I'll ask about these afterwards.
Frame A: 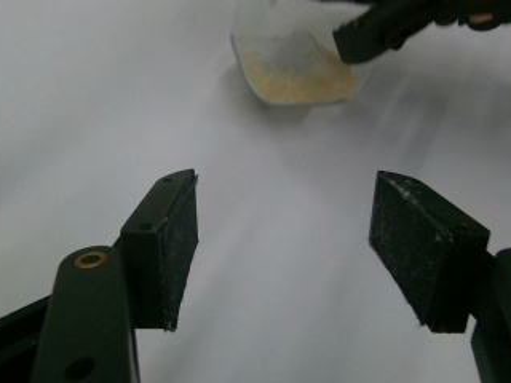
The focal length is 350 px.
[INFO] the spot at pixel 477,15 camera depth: 14cm
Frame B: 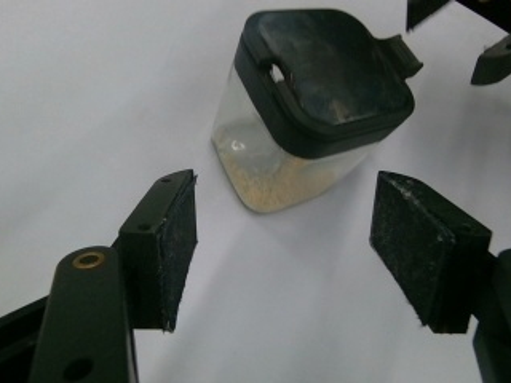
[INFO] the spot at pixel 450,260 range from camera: 7cm
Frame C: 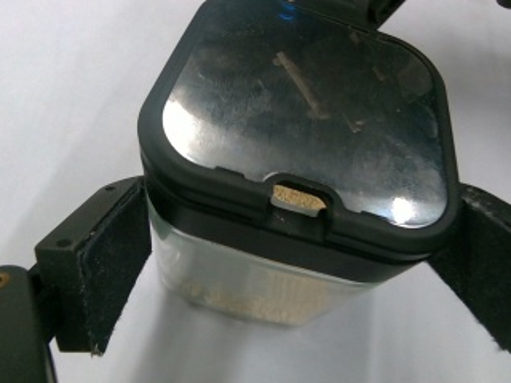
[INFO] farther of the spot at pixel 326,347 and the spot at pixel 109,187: the spot at pixel 326,347
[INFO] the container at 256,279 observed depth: 10cm
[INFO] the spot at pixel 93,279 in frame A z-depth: 6cm
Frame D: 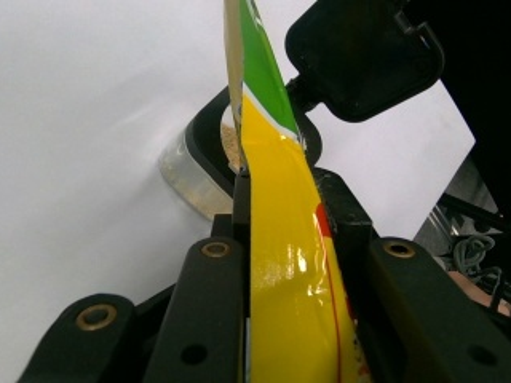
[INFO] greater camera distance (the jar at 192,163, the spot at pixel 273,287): the jar at 192,163
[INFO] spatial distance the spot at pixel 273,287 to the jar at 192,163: 15cm
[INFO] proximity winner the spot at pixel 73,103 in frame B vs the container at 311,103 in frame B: the container at 311,103 in frame B
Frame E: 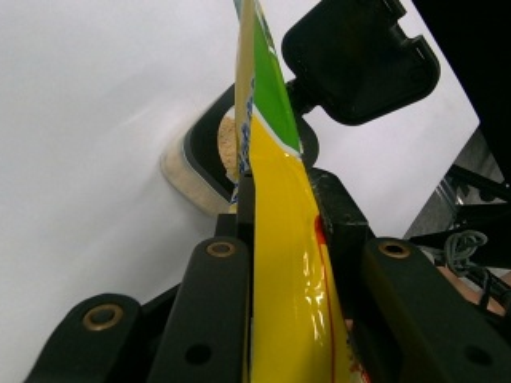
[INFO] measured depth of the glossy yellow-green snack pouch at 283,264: 8cm
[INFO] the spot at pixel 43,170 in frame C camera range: 16cm
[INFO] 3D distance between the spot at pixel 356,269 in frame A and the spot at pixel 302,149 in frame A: 8cm
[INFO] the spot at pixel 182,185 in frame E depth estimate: 25cm
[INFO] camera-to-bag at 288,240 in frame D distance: 8cm
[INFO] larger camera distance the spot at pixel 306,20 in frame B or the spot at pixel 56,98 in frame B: the spot at pixel 56,98 in frame B
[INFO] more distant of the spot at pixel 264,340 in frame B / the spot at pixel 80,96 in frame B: the spot at pixel 80,96 in frame B
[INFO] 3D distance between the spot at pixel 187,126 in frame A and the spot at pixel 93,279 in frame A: 15cm
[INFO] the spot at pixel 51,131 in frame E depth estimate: 23cm
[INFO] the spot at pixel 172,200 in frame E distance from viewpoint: 27cm
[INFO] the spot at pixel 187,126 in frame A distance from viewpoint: 21cm
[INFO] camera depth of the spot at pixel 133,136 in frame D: 25cm
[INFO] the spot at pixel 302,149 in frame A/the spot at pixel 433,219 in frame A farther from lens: the spot at pixel 302,149 in frame A
